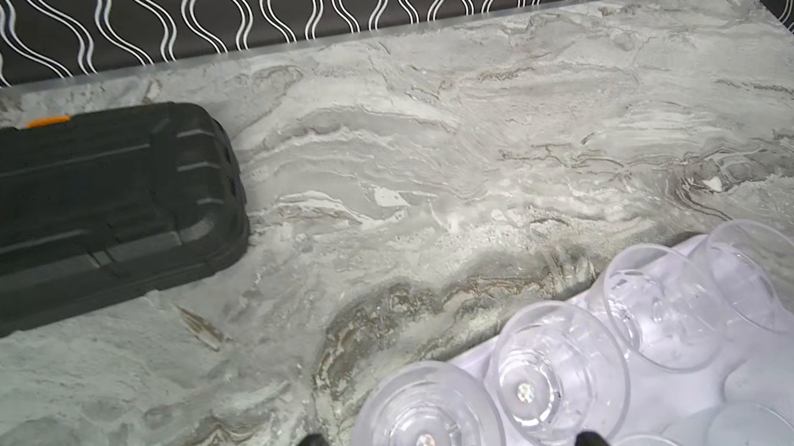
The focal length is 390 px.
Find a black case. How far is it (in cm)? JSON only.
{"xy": [88, 211], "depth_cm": 27.5}
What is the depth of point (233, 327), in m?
0.314
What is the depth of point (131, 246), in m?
0.269
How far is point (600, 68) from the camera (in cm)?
49.8
